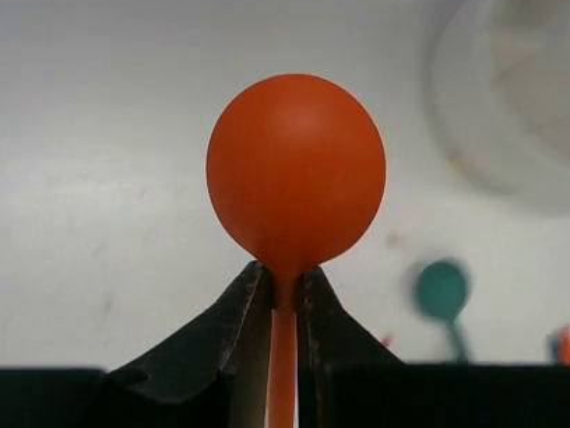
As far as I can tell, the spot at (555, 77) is 29.7 cm from the camera.
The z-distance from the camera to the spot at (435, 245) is 35.5 cm.
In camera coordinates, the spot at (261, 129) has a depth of 11.8 cm.
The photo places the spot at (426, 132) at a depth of 35.8 cm.
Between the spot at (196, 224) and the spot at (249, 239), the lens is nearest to the spot at (249, 239).
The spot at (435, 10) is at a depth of 36.2 cm.
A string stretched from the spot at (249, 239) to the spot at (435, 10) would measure 29.6 cm.
